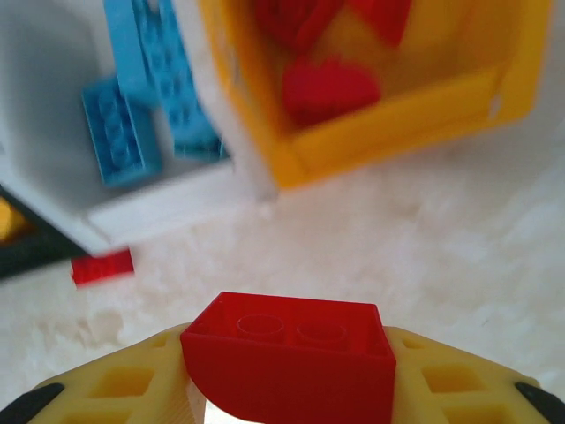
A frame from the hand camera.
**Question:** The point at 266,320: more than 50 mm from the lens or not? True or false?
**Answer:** true

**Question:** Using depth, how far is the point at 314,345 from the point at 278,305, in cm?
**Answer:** 1.8 cm

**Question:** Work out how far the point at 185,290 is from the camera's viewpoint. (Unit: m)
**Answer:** 0.225 m

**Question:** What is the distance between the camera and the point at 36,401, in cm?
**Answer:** 5.9 cm

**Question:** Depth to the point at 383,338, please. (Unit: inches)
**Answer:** 3.0 in

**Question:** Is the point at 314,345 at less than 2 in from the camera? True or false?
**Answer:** false

